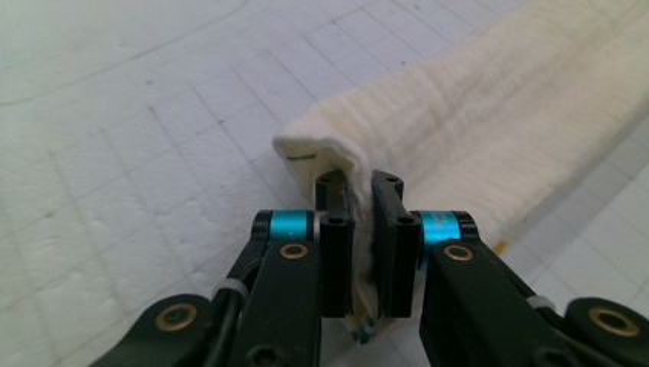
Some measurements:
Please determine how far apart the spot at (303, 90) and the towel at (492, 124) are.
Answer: 7.9 cm.
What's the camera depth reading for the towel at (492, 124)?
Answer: 13.1 cm.
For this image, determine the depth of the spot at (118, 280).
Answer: 10.4 cm.
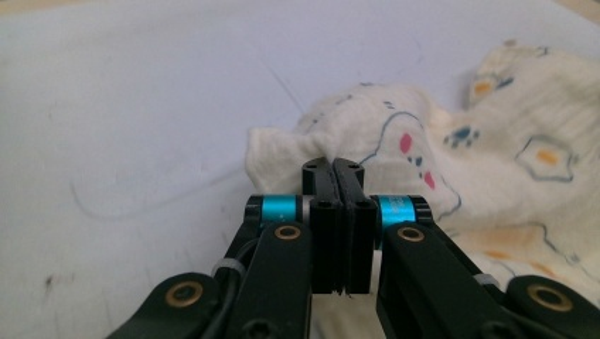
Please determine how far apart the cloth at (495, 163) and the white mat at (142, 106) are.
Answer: 22.0 cm.
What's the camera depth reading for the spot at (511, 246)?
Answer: 16.1 cm.
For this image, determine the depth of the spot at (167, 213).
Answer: 16.4 cm.
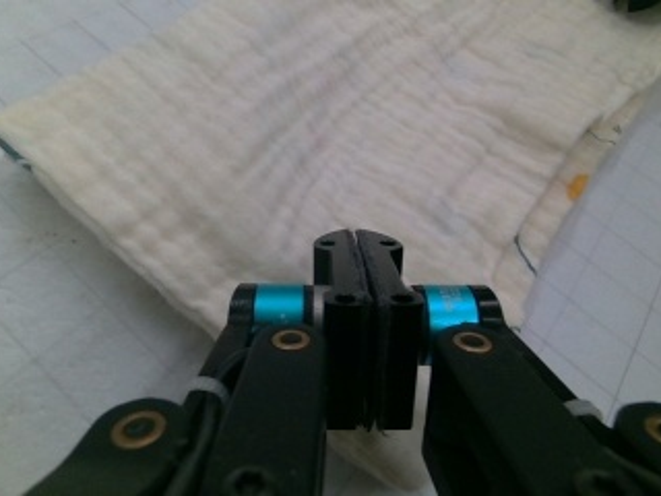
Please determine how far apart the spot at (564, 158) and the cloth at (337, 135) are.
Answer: 9.4 cm.
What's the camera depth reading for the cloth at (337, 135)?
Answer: 15.9 cm.
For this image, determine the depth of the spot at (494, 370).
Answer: 6.5 cm.
